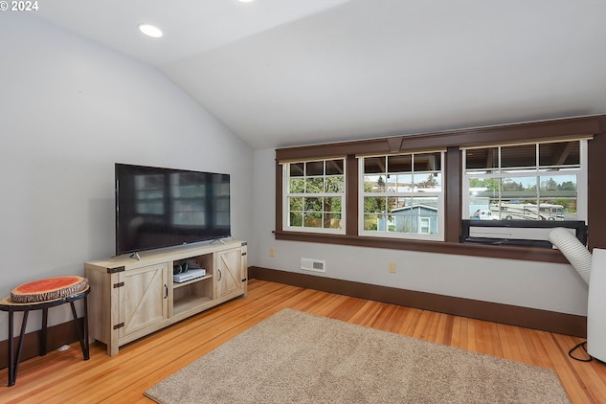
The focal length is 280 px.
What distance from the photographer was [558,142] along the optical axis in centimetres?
278

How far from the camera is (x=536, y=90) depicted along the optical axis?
8.17 feet

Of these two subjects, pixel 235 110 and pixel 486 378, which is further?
pixel 235 110

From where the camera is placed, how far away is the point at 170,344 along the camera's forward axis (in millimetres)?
2472

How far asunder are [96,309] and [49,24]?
2.40m

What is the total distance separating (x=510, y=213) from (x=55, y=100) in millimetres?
4450

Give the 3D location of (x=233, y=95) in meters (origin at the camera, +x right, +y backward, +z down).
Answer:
(-0.82, -3.32, -1.26)

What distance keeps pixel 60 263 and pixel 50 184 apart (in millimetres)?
679

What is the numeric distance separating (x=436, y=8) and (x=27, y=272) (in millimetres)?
3637

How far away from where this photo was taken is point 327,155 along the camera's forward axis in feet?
12.9

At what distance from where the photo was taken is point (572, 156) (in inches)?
109

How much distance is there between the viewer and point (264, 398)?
1780 millimetres

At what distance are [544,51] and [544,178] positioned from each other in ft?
4.30

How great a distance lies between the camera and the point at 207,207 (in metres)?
3.30

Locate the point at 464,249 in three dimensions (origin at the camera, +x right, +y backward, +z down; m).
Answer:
(1.79, -3.12, 0.52)

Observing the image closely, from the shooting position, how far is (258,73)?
114 inches

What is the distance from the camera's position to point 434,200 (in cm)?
338

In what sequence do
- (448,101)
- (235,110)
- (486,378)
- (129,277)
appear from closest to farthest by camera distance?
1. (486,378)
2. (129,277)
3. (448,101)
4. (235,110)

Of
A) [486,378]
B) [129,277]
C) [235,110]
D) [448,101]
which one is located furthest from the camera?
[235,110]

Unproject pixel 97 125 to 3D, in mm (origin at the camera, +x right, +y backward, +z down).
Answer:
(-1924, -2624, -711)

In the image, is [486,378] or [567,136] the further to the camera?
[567,136]

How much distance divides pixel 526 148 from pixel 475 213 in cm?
81
